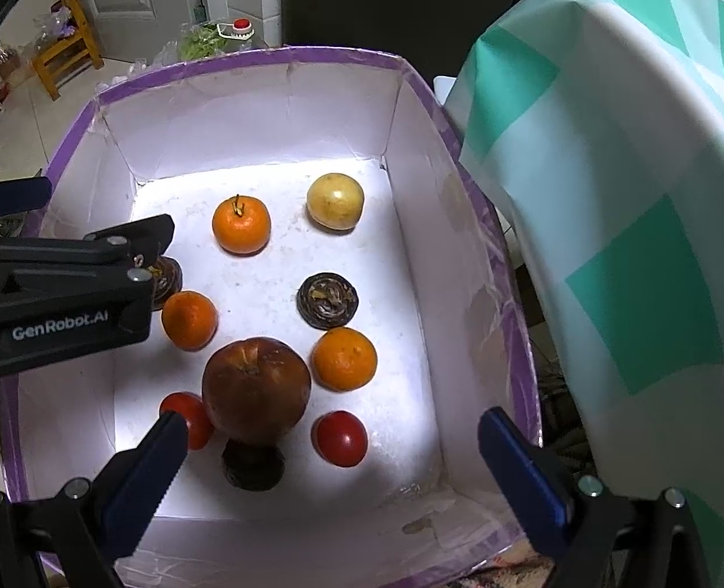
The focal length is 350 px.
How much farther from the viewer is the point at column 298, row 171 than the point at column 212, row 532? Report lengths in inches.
5.3 inches

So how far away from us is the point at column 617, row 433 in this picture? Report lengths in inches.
4.2 inches

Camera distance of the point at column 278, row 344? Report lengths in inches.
8.1 inches

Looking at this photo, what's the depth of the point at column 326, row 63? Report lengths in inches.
9.0 inches

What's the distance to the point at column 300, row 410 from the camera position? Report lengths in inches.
8.0 inches

